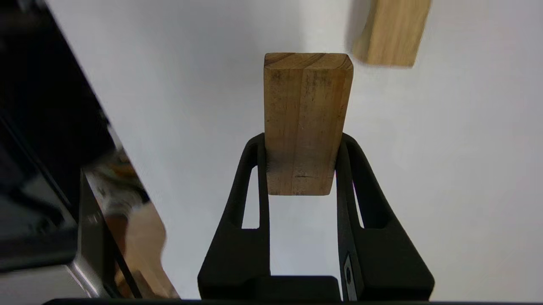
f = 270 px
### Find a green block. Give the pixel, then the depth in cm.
No green block in view

### Check whether the camera can see a rectangular block. Reply YES or NO.
YES

### need distance the spot at pixel column 309, row 244 to the spot at pixel column 331, row 157
Give it in cm.
19.8cm

### Quick one: depth of the spot at pixel column 484, row 17? Give it in cm.
19.6cm

